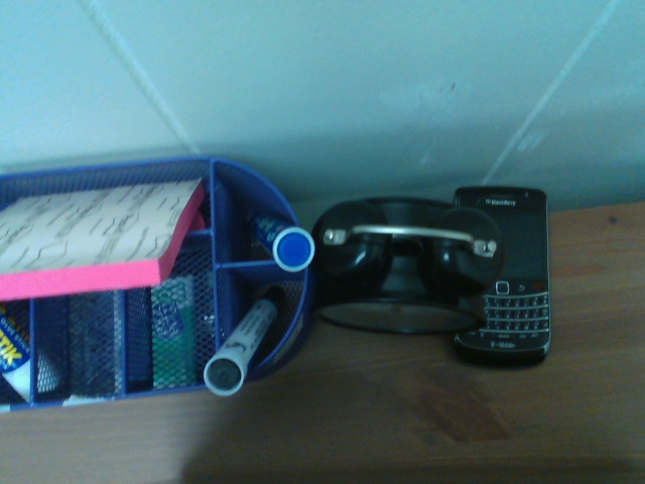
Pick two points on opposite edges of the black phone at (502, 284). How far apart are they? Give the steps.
Real size: about 10.2 cm
Endpoints: (502, 187), (502, 361)
Size in the image = 361 - 187 = 174 px
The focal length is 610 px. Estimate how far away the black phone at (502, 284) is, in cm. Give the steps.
Distance = focal length * real size / size in the image = 610 * 10.2 / 174 = 35.8 cm
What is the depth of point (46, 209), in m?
0.294
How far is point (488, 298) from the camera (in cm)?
35.4
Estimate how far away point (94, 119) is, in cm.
25.2
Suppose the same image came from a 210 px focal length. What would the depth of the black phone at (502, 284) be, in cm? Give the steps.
Distance = focal length * real size / size in the image = 210 * 10.2 / 174 = 12.3 cm
